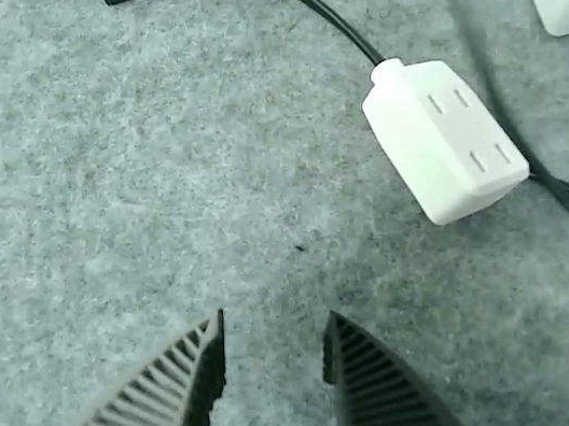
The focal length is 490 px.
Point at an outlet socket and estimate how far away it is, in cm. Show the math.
Location: (446, 137)
Opposite edges: (393, 166), (480, 101)
Span in the image = sqrt((480 - 393)^2 + (166 - 101)^2) = 109 px
Real span: about 3.3 cm
Depth = focal length * real span / span in the image = 490 * 3.3 / 109 = 14.8 cm
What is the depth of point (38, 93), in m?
0.194
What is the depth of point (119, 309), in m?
0.168
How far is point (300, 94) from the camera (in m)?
0.179
